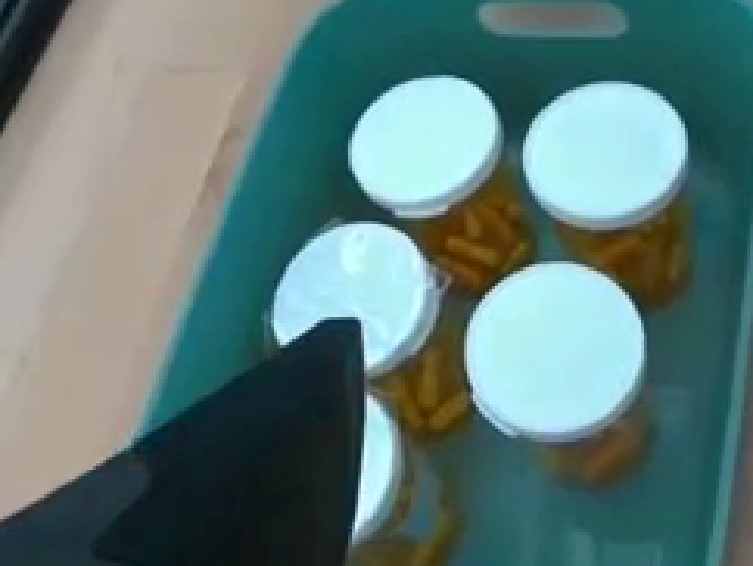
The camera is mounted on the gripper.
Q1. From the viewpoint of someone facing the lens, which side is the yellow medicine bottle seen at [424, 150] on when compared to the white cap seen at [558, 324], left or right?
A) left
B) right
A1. B

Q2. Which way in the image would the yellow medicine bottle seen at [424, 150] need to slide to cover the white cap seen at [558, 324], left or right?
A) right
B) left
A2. A

